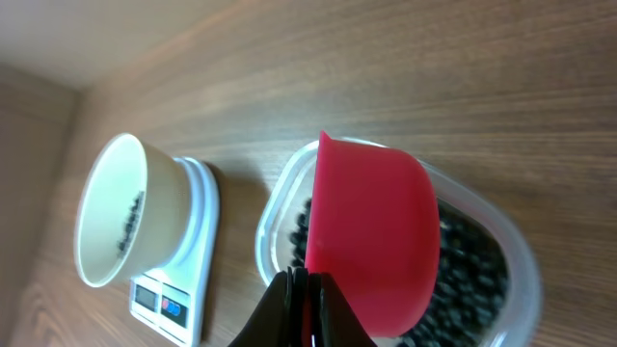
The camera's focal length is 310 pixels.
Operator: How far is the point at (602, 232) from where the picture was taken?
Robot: The camera is 17.0 cm from the point at (602, 232).
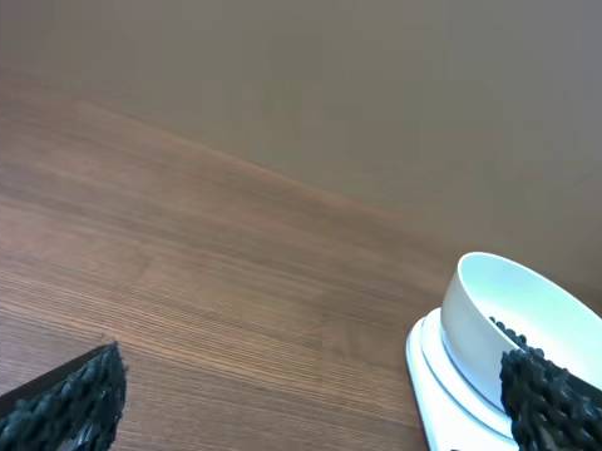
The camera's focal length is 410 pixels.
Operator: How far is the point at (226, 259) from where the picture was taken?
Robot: The camera is 39.9 cm from the point at (226, 259).
